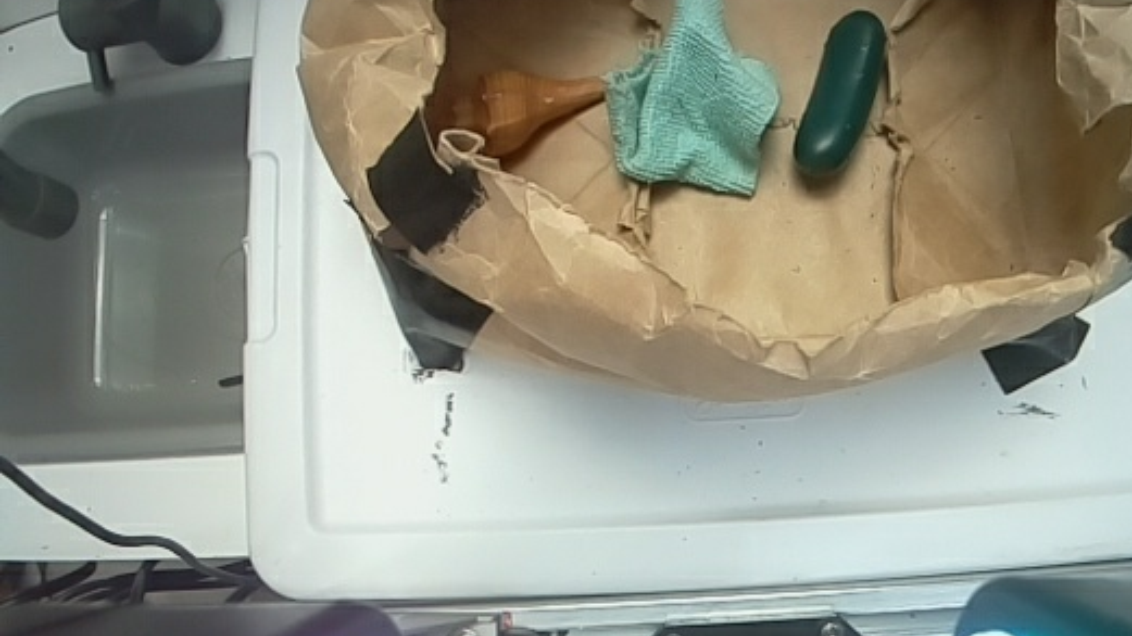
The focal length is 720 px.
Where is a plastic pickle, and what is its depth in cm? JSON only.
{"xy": [844, 92], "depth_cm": 27.7}
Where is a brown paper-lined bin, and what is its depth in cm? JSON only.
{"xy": [715, 331], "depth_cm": 15.9}
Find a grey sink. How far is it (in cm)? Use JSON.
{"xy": [109, 276], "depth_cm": 35.1}
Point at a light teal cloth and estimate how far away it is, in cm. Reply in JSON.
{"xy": [698, 87], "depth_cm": 27.5}
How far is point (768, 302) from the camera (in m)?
0.293
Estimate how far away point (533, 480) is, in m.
0.287
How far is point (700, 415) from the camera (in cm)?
28.9
